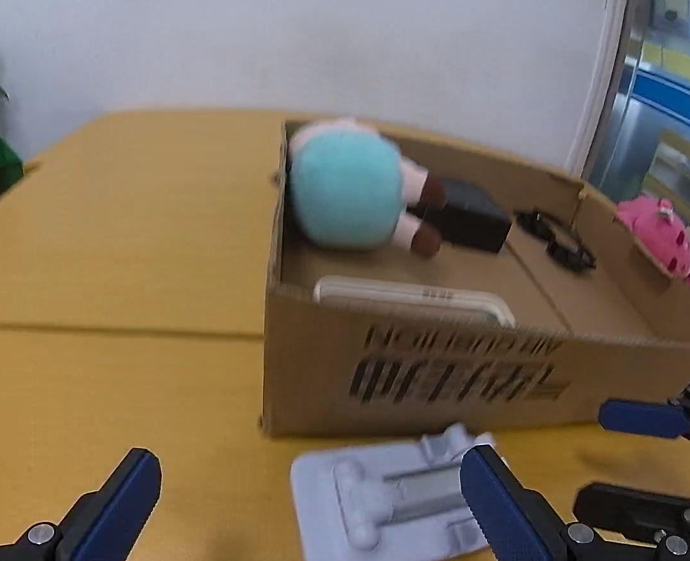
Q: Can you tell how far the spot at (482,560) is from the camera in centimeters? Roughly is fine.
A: 15 cm
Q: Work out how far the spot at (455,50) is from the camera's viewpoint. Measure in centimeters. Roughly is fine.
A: 86 cm
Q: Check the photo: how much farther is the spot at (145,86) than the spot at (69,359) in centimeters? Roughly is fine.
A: 60 cm
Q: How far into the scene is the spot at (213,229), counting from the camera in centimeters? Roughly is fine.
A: 35 cm
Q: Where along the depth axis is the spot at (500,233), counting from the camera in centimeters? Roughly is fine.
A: 39 cm
